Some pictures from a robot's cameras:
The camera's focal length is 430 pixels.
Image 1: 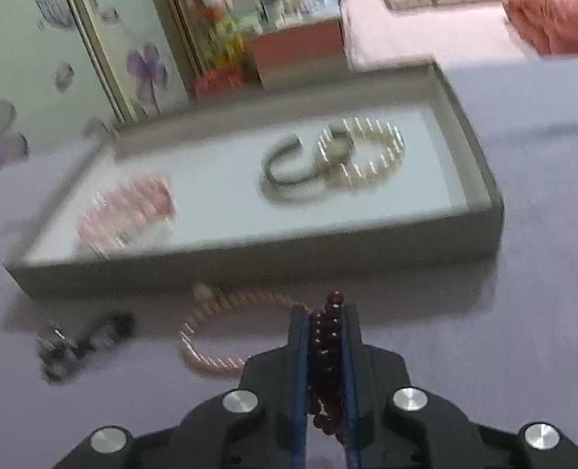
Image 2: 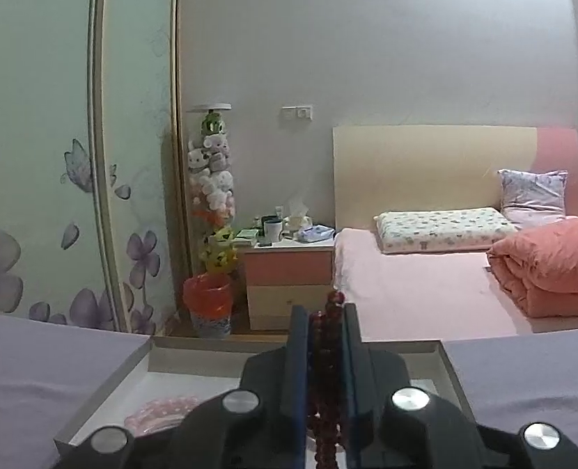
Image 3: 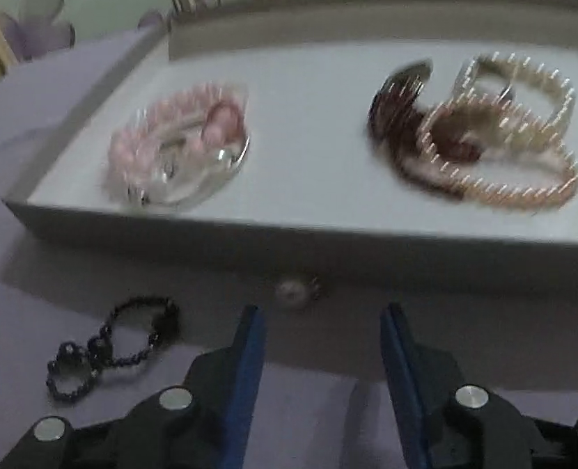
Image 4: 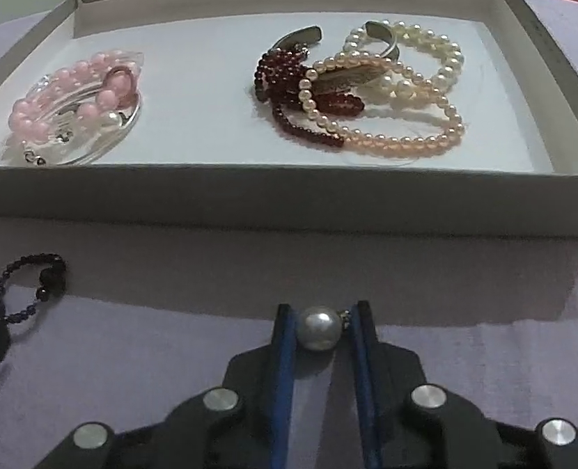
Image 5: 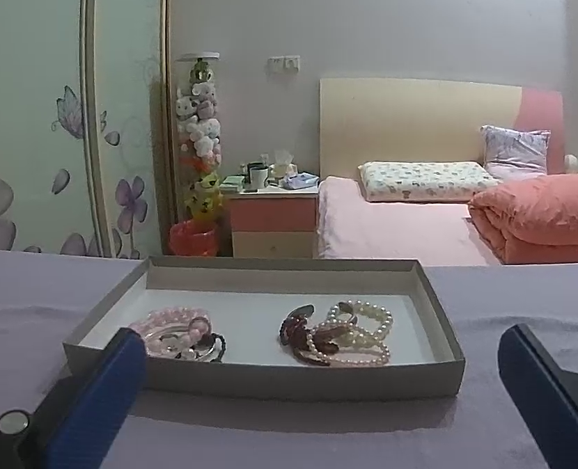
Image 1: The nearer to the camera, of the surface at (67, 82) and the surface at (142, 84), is the surface at (67, 82).
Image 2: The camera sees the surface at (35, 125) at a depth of 4ft.
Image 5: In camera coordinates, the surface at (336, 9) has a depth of 7ft.
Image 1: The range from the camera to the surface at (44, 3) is 4ft.
